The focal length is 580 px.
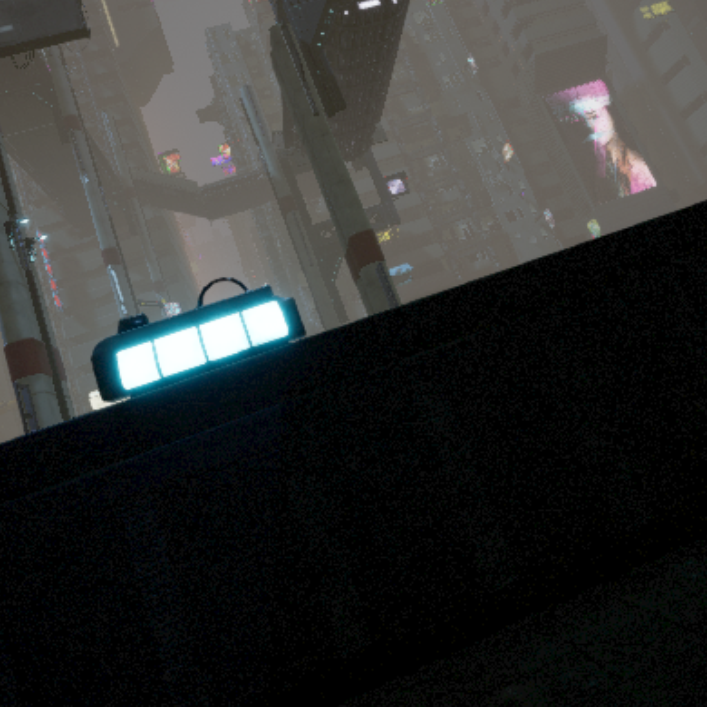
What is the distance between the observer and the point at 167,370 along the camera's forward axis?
3.61 meters

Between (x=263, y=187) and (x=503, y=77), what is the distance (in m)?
34.9

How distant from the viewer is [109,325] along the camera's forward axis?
5632cm

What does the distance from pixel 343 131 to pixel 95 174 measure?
52.2 feet

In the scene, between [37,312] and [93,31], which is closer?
[37,312]

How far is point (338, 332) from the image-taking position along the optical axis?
380 cm

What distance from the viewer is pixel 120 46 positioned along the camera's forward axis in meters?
65.7

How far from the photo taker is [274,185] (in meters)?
35.1

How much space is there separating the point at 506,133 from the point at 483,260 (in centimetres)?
1831

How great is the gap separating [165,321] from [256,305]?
1.92 ft

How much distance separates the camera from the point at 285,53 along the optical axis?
18735 mm

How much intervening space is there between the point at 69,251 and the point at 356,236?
164ft

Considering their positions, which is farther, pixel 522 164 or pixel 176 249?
pixel 522 164

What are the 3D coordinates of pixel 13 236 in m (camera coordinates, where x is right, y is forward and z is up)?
(-10.33, 17.29, 3.61)

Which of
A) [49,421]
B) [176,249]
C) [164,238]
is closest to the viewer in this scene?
[49,421]

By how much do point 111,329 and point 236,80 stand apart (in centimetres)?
3002

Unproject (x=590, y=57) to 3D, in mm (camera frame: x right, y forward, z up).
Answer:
(27084, 64013, 34142)

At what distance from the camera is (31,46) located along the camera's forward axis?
19669 millimetres

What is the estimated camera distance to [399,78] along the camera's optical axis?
6486 cm

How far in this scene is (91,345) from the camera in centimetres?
5566

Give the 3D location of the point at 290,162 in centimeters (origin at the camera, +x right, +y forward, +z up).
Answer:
(-438, 3938, 1344)

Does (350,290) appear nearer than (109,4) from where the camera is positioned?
Yes

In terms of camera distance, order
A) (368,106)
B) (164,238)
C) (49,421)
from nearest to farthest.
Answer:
1. (49,421)
2. (368,106)
3. (164,238)
